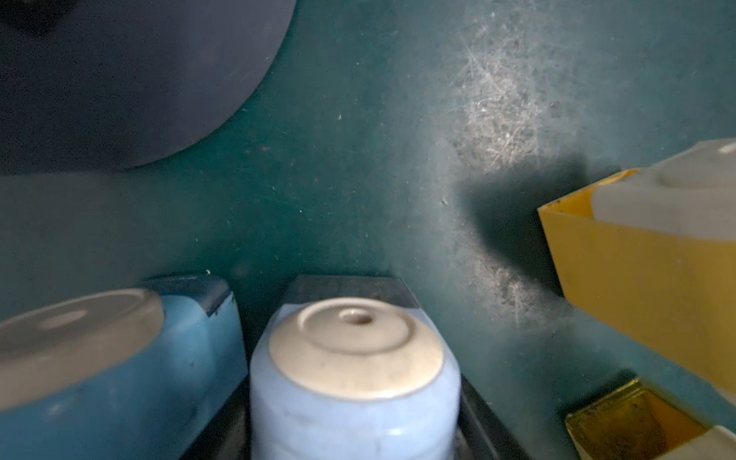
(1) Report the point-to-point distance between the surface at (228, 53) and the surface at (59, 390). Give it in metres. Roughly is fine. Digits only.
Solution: 0.09
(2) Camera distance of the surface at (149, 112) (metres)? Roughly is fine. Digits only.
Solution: 0.08
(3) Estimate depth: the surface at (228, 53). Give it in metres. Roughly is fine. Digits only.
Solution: 0.09
